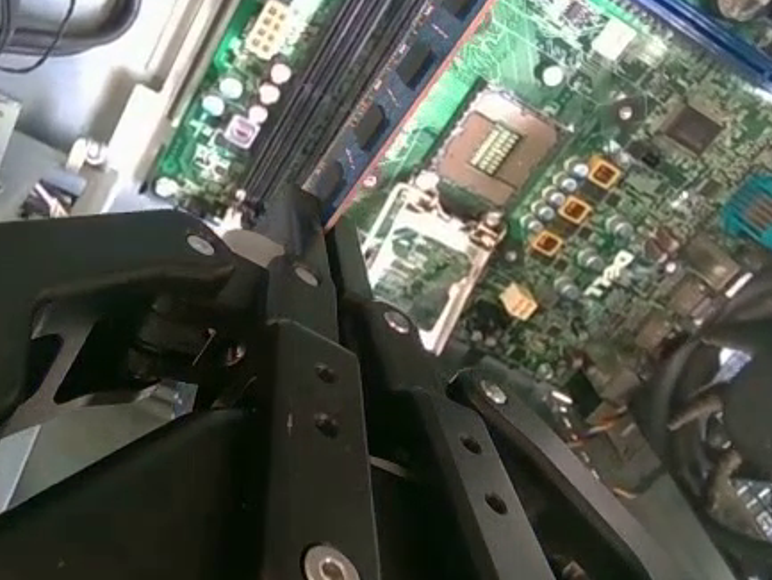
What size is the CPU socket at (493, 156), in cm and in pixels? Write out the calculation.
Actual size ≈ 4.0 cm
Edge pixels: (470, 194), (524, 107)
Size in the image = √((524 - 470)² + (194 - 107)²) = 102 px
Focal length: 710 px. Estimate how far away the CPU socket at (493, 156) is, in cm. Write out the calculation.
Depth = focal length × actual size / size in the image = 710 × 4.0 / 102 = 27.8 cm
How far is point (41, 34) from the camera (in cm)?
26.6
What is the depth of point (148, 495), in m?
0.071
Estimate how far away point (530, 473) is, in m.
0.102
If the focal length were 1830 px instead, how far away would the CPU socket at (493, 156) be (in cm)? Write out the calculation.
Depth = focal length × actual size / size in the image = 1830 × 4.0 / 102 = 71.8 cm
